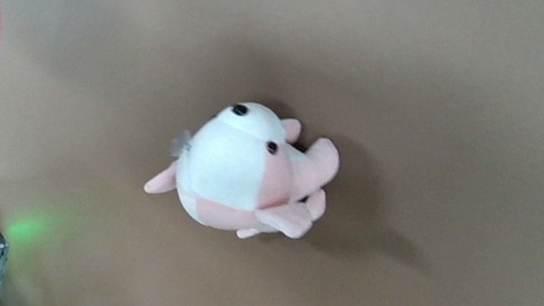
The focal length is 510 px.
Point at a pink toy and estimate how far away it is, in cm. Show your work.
Location: (240, 176)
Endpoints: (218, 226), (280, 120)
Span in the image = √((280 − 218)² + (226 − 120)²) = 123 px
Physical span ≈ 10.7 cm
Distance from the camera = focal length × physical span / span in the image = 510 × 10.7 / 123 = 44.4 cm
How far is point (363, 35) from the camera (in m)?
0.50
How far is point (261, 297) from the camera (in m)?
0.61
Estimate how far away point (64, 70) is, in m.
0.78
